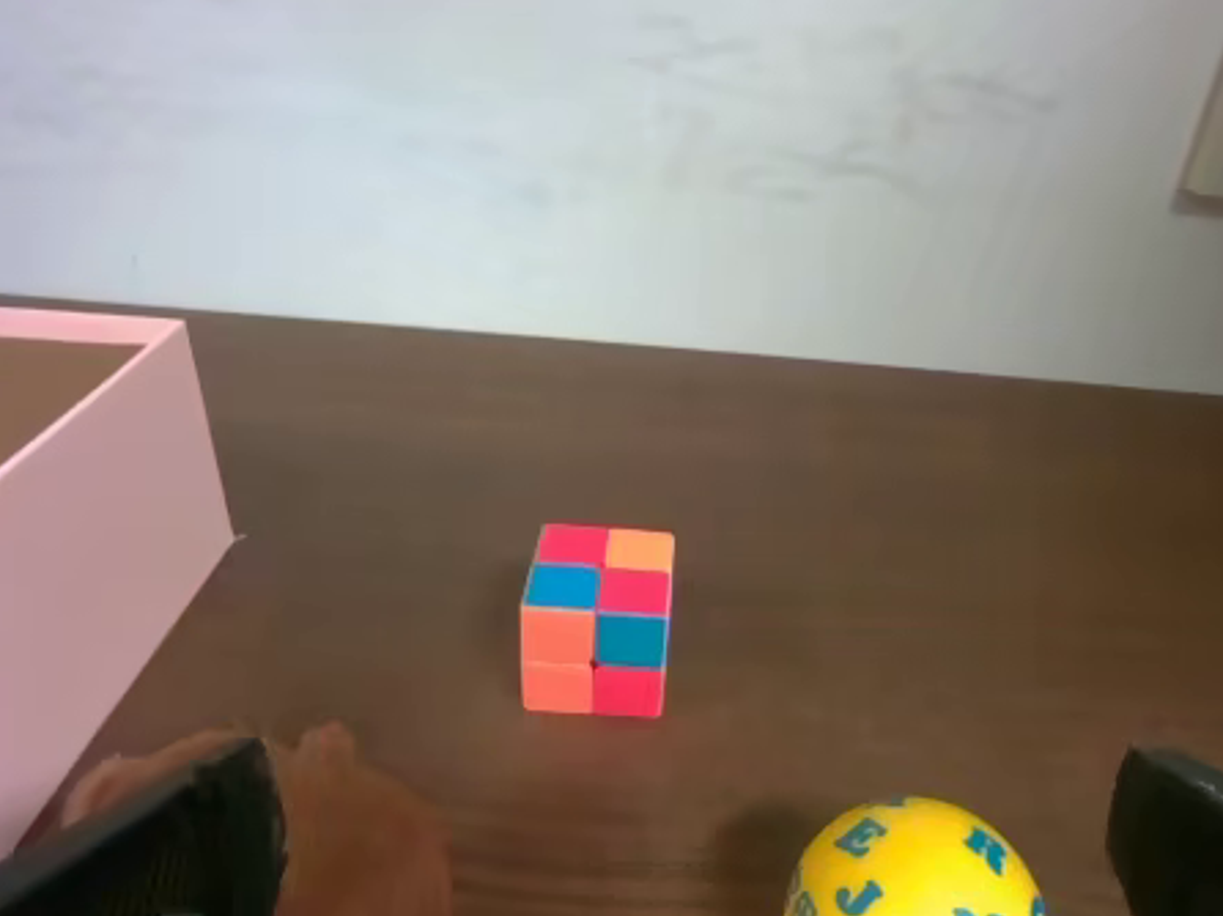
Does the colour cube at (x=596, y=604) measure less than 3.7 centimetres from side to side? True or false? False.
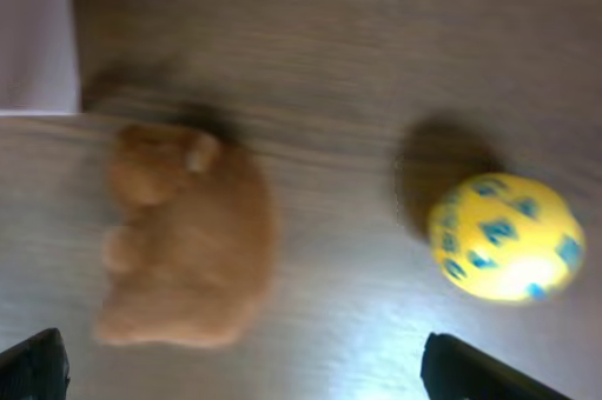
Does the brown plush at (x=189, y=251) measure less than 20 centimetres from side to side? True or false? True.
